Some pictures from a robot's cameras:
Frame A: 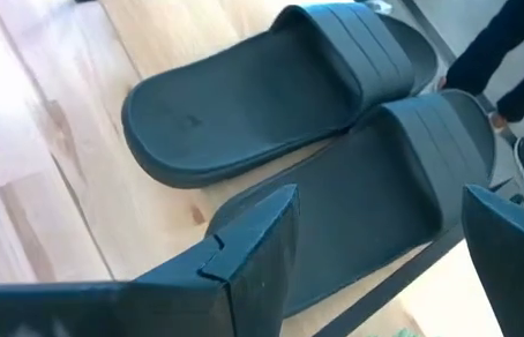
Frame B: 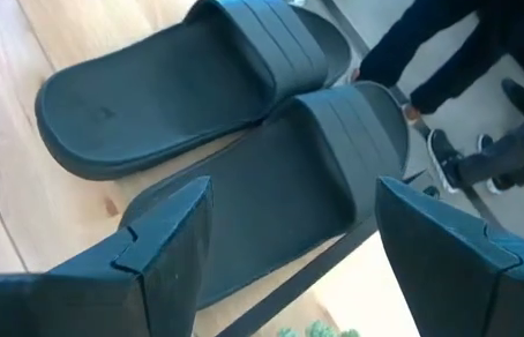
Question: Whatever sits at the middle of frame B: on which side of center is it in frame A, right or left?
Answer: right

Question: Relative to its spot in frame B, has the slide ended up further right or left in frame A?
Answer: right

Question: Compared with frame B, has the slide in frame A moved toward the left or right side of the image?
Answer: right

